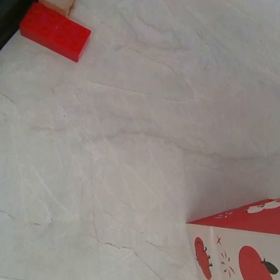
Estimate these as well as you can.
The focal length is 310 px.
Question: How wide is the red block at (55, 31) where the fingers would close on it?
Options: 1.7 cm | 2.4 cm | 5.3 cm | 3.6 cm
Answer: 3.6 cm

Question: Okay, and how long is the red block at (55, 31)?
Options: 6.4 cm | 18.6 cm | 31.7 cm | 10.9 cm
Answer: 6.4 cm

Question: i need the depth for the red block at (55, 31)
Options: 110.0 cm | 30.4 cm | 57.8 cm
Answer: 30.4 cm

